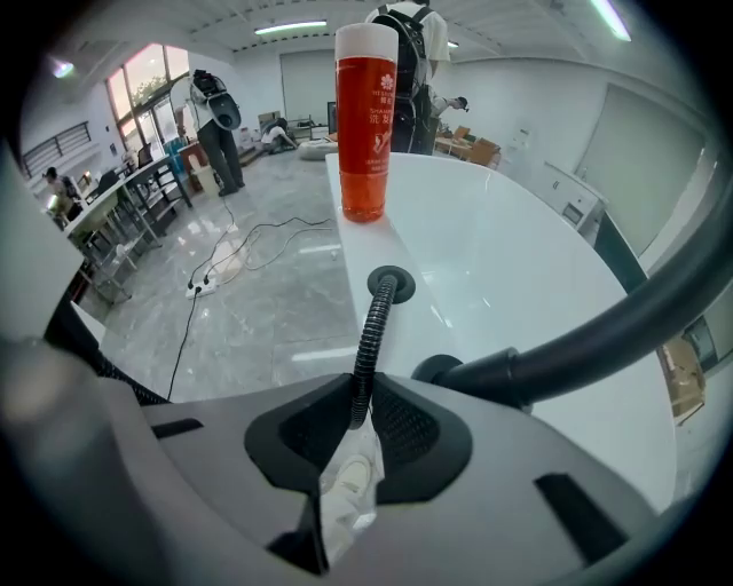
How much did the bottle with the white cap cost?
I can't tell its price from the photo.

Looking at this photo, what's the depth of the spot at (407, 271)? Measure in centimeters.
15.8 centimetres

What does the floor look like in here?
It is a shiny gray floor with a marble-like pattern.

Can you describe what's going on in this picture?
A fisheye view looks out over a gray device with dark hoses toward a glossy white tub, with a red bottle with a white cap standing on its rim. Behind it is a bright room where a few people are around, some wearing backpack-like gear. Cables and a power strip lie on the floor, and there are tables and boxes further back.

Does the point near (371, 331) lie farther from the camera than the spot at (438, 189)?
no

